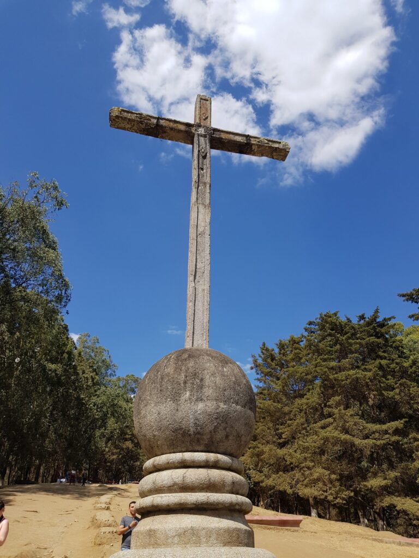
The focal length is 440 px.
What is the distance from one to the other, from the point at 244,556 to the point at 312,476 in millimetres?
17659

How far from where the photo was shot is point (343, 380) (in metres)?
20.8

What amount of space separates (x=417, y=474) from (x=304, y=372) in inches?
266

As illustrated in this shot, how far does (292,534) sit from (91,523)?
6180 millimetres

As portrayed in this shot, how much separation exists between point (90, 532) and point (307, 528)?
28.5 ft

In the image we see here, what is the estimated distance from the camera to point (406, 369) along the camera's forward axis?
2141 cm

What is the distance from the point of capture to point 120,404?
37.2 m

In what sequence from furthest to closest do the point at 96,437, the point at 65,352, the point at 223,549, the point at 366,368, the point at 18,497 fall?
the point at 96,437
the point at 65,352
the point at 366,368
the point at 18,497
the point at 223,549

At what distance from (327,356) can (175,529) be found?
20378 mm

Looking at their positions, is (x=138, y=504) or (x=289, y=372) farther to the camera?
(x=289, y=372)

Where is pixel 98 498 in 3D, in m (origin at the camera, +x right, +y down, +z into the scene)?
(-4.77, 9.44, 18.78)

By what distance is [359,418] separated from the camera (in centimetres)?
1986

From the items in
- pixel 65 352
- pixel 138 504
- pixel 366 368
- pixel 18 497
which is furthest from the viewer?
pixel 65 352

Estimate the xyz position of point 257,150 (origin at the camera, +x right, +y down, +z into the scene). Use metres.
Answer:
(0.73, -1.95, 6.62)

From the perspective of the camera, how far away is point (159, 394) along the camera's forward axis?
391cm

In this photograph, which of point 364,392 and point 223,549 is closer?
point 223,549

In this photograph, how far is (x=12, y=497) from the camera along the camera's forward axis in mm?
16188

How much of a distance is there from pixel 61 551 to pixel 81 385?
72.3 ft

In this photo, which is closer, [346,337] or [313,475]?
[313,475]

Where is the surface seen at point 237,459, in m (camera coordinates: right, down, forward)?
(0.25, 1.66, 4.01)

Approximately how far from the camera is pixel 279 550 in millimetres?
10352

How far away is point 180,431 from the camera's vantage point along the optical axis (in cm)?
373

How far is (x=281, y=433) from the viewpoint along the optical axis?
2314cm
